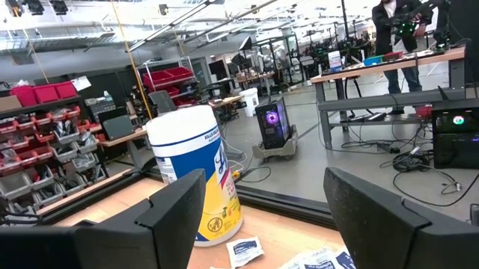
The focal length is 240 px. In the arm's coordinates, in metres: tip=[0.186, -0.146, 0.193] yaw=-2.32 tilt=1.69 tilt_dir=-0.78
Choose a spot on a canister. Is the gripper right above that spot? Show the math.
Canister: pixel (217, 200)
Spot straight below the gripper: below the image
Gap right in the image ≈ -0.082 m
Gap up in the image ≈ 0.244 m
Image right, in the arm's axes = (cos(yaw), sin(yaw)) = (cos(-2.32), sin(-2.32)) = (-0.681, -0.732)
Image up, in the arm's axes = (-sin(yaw), cos(yaw)) = (0.732, -0.681)
Move = gap right * image right + gap up * image up = -0.082 * (-0.681, -0.732) + 0.244 * (0.732, -0.681) = (0.234, -0.106) m
Target = tip + move = (0.186, -0.146) + (0.234, -0.106) = (0.420, -0.252) m
Distance to move = sqrt(0.234^2 + (-0.106)^2) = 0.257 m
Lined up (within 0.02 m)? 0.257 >= 0.02, so no
